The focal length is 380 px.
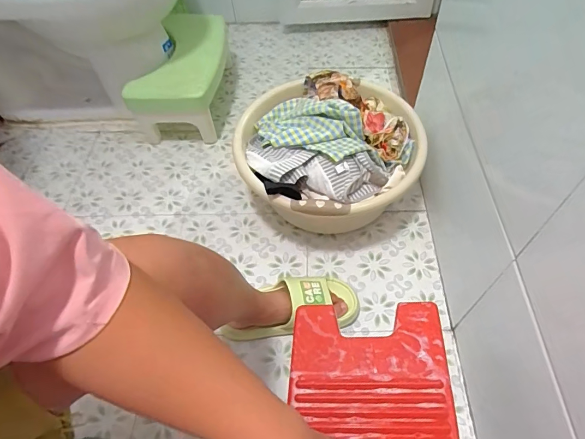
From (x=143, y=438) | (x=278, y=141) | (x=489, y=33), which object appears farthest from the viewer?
(x=489, y=33)

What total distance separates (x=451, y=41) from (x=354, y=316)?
43.62 inches

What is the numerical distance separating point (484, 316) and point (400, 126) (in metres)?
0.447

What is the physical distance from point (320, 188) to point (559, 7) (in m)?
1.119

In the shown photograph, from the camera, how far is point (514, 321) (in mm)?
706

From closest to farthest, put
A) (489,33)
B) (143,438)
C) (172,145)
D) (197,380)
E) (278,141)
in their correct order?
1. (197,380)
2. (143,438)
3. (278,141)
4. (172,145)
5. (489,33)

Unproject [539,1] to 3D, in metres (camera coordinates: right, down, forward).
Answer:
(0.811, -0.716, 1.180)

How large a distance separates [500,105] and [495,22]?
62.4cm

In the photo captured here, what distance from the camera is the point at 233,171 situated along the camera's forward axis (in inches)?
42.42

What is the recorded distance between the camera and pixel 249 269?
0.881 m

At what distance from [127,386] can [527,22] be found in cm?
154.9

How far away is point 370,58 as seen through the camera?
51.43 inches

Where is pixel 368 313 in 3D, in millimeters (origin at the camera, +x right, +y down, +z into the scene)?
(160, 198, 790)

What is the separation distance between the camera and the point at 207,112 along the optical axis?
1.052m

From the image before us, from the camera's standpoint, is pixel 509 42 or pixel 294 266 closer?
pixel 294 266

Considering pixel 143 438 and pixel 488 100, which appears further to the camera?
pixel 488 100

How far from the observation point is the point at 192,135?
119.8cm

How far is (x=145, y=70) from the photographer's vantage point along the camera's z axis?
3.662 ft

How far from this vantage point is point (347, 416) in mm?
442

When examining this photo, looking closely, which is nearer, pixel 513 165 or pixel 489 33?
pixel 513 165

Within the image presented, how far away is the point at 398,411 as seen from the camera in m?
0.434

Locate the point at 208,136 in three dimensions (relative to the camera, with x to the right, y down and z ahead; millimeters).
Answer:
(-238, -237, 1115)

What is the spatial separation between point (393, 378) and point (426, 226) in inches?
20.21
